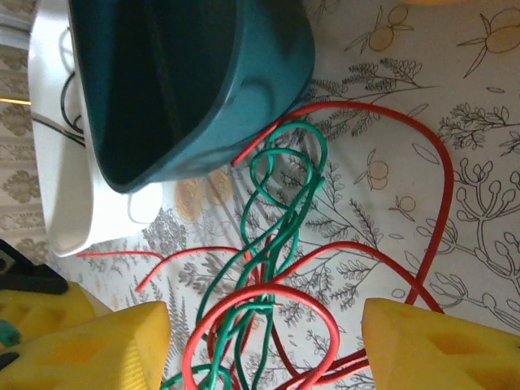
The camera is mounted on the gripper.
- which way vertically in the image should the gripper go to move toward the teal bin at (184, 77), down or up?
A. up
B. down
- A
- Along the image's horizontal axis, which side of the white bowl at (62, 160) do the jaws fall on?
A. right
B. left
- A
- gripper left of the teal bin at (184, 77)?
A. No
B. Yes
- A
